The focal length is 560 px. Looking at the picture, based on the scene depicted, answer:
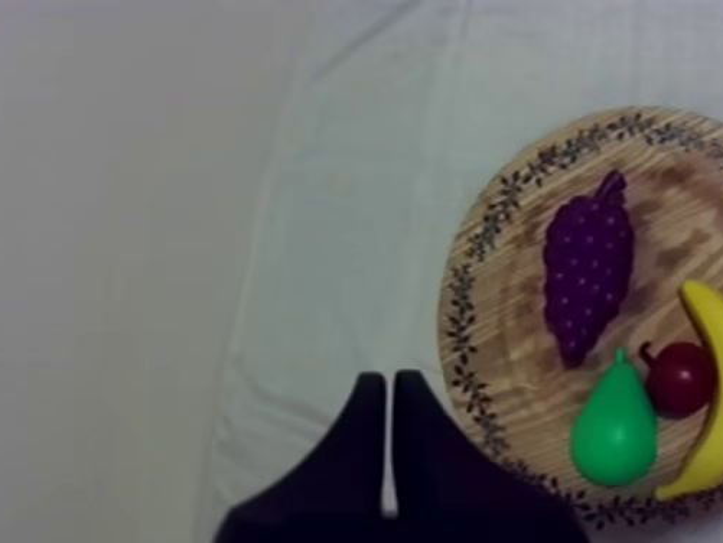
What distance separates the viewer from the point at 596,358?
15.65 inches

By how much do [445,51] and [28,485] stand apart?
596 mm

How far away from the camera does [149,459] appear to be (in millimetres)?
553

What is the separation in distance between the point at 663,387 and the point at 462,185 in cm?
24.8

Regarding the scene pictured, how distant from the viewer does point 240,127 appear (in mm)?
588

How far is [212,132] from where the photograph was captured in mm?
562

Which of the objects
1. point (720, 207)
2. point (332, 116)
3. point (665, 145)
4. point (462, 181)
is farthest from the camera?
point (332, 116)

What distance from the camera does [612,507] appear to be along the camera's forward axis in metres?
0.36

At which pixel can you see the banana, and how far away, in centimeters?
[722, 386], 31.2 centimeters

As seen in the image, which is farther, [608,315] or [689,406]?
[608,315]

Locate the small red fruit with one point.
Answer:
(680, 377)

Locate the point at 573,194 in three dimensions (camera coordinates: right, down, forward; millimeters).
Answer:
(170, -62, 423)

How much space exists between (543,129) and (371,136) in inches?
6.97

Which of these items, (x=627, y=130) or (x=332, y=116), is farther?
(x=332, y=116)

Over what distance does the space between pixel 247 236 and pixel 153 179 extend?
136 millimetres

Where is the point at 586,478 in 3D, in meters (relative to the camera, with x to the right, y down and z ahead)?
(0.157, 0.145, 0.350)

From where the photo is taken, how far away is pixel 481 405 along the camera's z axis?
1.433 feet

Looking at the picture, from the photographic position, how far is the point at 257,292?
60.2 centimetres

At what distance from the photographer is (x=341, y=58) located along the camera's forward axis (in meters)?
0.59

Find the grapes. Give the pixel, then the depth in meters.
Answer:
[588, 279], 0.366 meters

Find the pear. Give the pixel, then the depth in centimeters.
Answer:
[615,429], 32.8 centimeters
